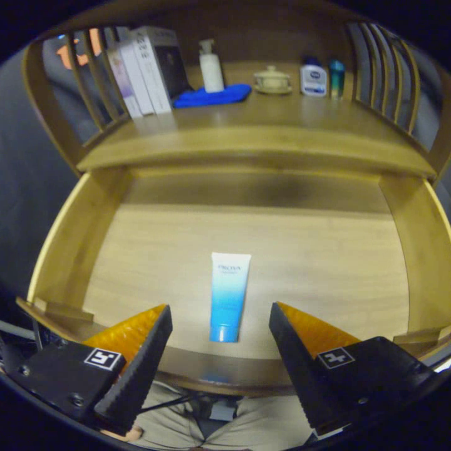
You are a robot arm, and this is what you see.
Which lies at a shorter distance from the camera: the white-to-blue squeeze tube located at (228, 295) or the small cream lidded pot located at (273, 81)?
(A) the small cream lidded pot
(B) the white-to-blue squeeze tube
(B) the white-to-blue squeeze tube
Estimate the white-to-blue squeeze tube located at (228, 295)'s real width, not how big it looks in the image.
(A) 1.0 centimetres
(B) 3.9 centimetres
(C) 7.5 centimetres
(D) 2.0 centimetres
(B) 3.9 centimetres
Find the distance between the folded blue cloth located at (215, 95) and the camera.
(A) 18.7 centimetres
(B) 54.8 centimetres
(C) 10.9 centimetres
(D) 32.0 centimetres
(D) 32.0 centimetres
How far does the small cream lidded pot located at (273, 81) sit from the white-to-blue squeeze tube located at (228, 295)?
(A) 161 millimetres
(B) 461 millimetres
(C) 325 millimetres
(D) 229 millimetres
(B) 461 millimetres
